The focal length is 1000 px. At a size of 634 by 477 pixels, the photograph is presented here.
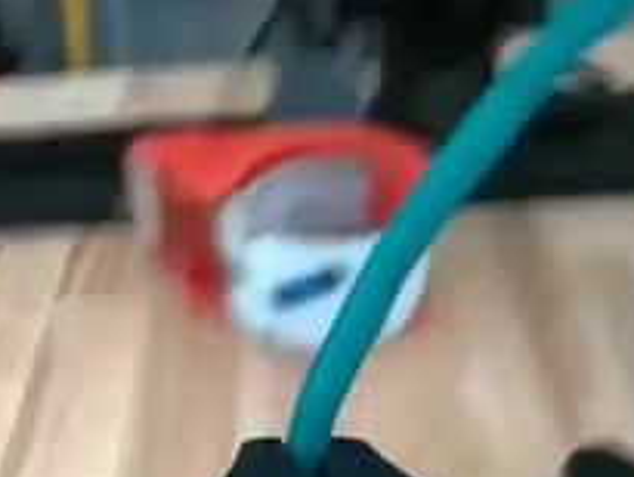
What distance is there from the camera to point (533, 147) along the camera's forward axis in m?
0.490

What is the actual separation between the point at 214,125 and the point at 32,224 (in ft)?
0.404

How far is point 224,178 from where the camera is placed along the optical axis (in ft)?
1.335

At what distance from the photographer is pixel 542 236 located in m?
0.461

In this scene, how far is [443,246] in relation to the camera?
0.458 metres

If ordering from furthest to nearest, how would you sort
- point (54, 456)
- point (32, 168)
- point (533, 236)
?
1. point (32, 168)
2. point (533, 236)
3. point (54, 456)

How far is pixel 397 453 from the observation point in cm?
35.3

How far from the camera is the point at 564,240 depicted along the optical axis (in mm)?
458

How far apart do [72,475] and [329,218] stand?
156mm

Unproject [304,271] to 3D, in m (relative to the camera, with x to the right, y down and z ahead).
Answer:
(-0.006, 0.013, 0.377)

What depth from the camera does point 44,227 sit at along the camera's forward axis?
0.489m

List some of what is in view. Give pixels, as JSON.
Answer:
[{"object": "thin green wire", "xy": [555, 29]}]

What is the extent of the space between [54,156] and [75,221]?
5.4 cm

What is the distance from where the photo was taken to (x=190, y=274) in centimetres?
43.5

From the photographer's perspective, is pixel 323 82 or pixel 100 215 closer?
pixel 100 215

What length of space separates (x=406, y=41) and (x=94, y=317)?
182 millimetres

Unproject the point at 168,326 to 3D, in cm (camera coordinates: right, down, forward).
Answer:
(-6.4, 3.7, 41.9)
